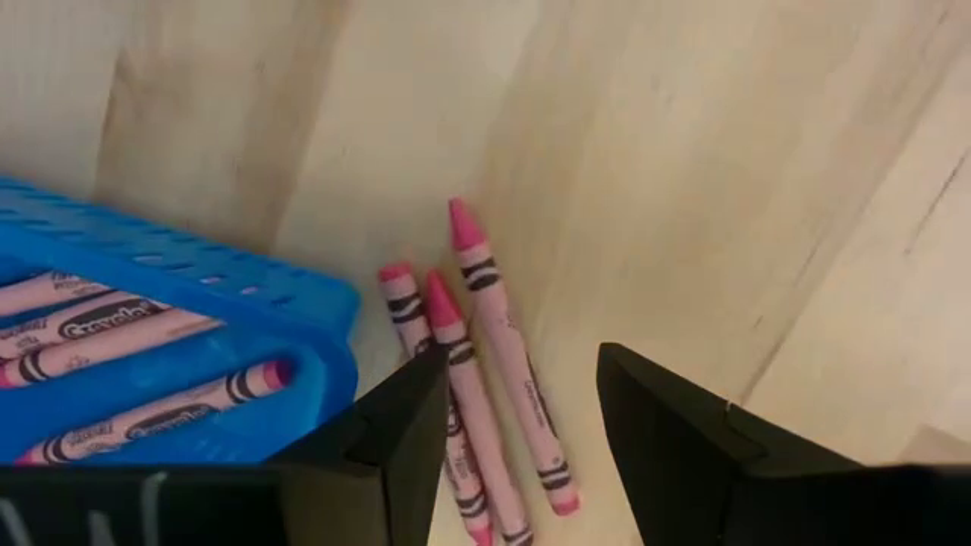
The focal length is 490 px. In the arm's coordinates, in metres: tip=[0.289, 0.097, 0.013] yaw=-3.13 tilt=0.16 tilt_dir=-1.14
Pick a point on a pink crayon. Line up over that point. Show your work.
Pink crayon: pixel (480, 272)
Where the gripper would land: (528, 328)
Gap right in the picture ≈ -0.013 m
Gap up in the picture ≈ 0.015 m
Picture right, in the arm's axes = (cos(yaw), sin(yaw)) = (cos(-3.13), sin(-3.13)) = (-1.000, -0.012)
Picture up, in the arm's axes = (-sin(yaw), cos(yaw)) = (0.012, -1.000)
Move = gap right · picture right + gap up · picture up = -0.013 · (-1.000, -0.012) + 0.015 · (0.012, -1.000) = (0.013, -0.015) m
New position = tip + move = (0.289, 0.097) + (0.013, -0.015) = (0.302, 0.082) m
Length of the move = √(0.013² + (-0.015)²) = 0.01985 m
Lined up before moving (within 0.02 m)? 0.01985 < 0.02, so yes
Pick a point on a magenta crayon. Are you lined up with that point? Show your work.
Magenta crayon: pixel (474, 402)
Where the gripper would land: (528, 328)
Gap right in the picture ≈ -0.014 m
Gap up in the picture ≈ -0.020 m
Picture right, in the arm's axes = (cos(yaw), sin(yaw)) = (cos(-3.13), sin(-3.13)) = (-1.000, -0.012)
Picture up, in the arm's axes = (-sin(yaw), cos(yaw)) = (0.012, -1.000)
Move = gap right · picture right + gap up · picture up = -0.014 · (-1.000, -0.012) + (-0.020) · (0.012, -1.000) = (0.014, 0.020) m
New position = tip + move = (0.289, 0.097) + (0.014, 0.020) = (0.303, 0.117) m
Length of the move = √(0.014² + 0.020²) = 0.024 m
Lined up (within 0.02 m)? 0.024 ≥ 0.02, so no
